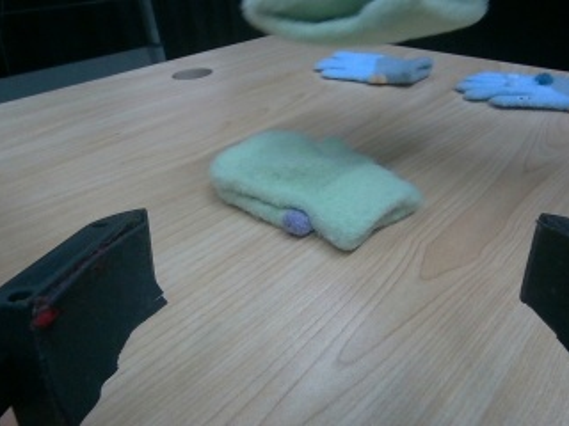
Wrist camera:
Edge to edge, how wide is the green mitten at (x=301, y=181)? 4.1 in
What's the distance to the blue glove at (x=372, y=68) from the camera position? 16.5 in
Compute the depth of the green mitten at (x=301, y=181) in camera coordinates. 8.5 in
